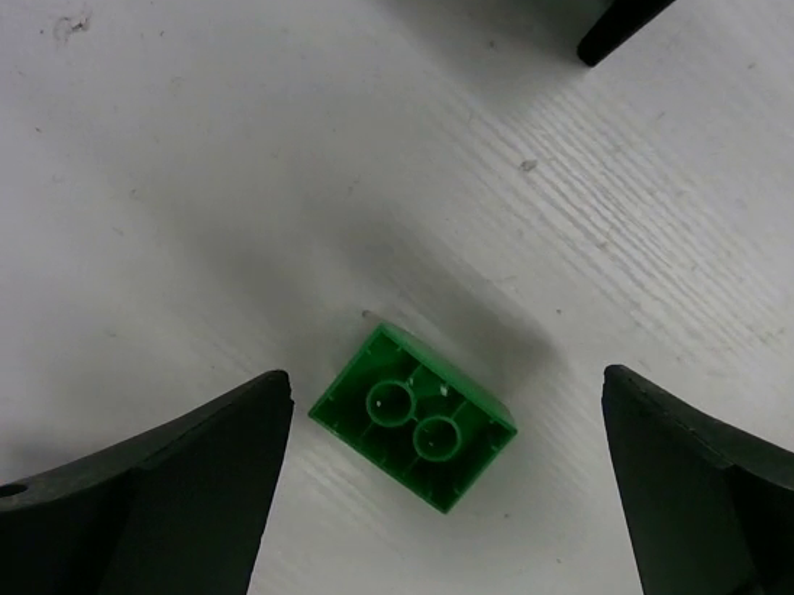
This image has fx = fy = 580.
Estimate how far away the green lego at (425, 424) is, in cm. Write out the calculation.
True size ≈ 4.7 cm
Edges: (347, 365), (484, 468)
Size in the image = √((484 - 347)² + (468 - 365)²) = 171 px
Depth = focal length × true size / size in the image = 580 × 4.7 / 171 = 15.9 cm
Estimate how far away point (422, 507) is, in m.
0.18
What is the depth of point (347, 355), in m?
0.17
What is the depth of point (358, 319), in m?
0.17
